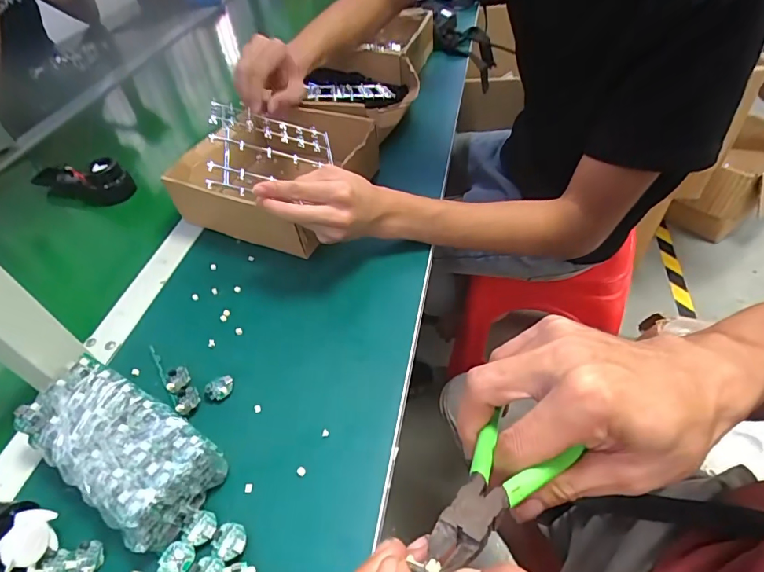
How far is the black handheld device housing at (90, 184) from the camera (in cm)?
66.2
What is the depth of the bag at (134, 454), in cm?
36.2
